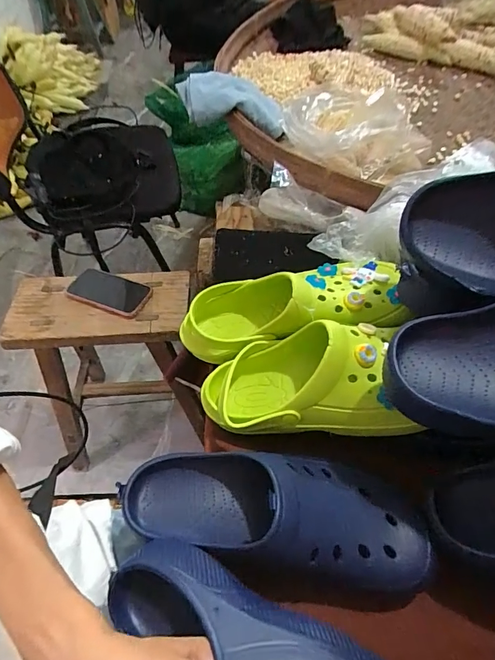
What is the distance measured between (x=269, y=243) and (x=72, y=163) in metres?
0.98

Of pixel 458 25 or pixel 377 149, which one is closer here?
pixel 377 149

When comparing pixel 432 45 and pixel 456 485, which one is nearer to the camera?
pixel 456 485

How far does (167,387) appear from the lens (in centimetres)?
108.6

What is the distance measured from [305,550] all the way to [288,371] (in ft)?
0.68

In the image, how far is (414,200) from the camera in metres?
0.39

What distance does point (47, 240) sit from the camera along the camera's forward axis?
1.77 meters

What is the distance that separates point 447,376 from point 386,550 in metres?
0.16

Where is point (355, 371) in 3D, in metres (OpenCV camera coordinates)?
(0.110, 0.042, 0.413)

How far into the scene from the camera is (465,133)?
83.8 centimetres

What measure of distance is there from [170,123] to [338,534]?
1.85 meters

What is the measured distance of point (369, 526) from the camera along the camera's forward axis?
364 mm

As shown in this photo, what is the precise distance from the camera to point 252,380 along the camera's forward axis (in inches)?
19.94

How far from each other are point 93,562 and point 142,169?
1078mm

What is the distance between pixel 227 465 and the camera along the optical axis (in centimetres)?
44.0

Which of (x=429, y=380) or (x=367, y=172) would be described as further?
(x=367, y=172)

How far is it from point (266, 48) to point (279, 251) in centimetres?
91.5

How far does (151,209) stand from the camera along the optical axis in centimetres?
117.0

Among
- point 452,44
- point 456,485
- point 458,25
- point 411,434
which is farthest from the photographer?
point 458,25

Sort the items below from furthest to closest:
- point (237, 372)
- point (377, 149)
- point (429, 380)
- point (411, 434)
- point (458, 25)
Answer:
1. point (458, 25)
2. point (377, 149)
3. point (237, 372)
4. point (411, 434)
5. point (429, 380)

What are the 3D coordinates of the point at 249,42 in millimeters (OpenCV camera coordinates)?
(5, -826, 1174)

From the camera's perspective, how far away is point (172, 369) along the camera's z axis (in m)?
0.65

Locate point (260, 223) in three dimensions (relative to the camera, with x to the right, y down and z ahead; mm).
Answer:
(24, -191, 734)
